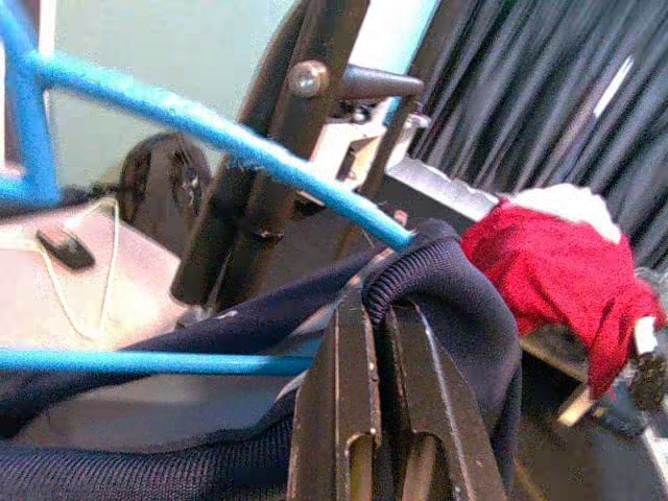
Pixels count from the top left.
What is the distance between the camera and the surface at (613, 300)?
119.6 cm
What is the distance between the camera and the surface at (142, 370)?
10.5 cm
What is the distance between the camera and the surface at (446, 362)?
7.5 cm
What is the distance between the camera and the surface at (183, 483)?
8.4 cm
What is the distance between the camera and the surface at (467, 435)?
6.3 cm
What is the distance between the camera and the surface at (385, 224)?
10.4 cm
